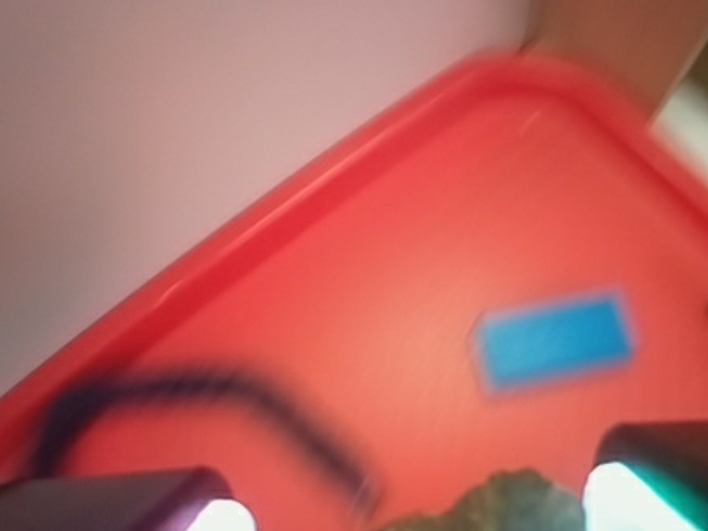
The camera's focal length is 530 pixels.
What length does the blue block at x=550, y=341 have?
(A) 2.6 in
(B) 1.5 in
(A) 2.6 in
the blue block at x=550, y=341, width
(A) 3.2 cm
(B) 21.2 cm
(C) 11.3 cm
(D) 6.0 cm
(A) 3.2 cm
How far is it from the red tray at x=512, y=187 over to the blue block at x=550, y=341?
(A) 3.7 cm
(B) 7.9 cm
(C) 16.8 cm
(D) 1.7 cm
(B) 7.9 cm
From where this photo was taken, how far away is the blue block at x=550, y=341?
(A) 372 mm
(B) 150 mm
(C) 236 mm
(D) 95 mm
(C) 236 mm
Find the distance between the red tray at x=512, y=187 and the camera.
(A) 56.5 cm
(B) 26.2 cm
(B) 26.2 cm
